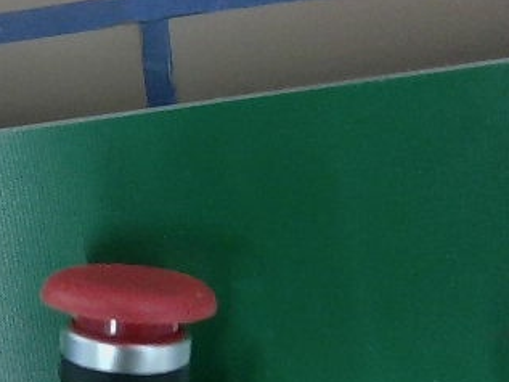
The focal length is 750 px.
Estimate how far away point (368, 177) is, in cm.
18.1
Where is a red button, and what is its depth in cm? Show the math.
Location: (119, 302)
Edge pixels: (42, 296), (216, 310)
Span in the image = √((216 - 42)² + (310 - 296)²) = 175 px
Actual span ≈ 4.0 cm
Depth = focal length · actual span / span in the image = 750 · 4.0 / 175 = 17.1 cm
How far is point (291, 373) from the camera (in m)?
0.186
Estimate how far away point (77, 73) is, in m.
0.251
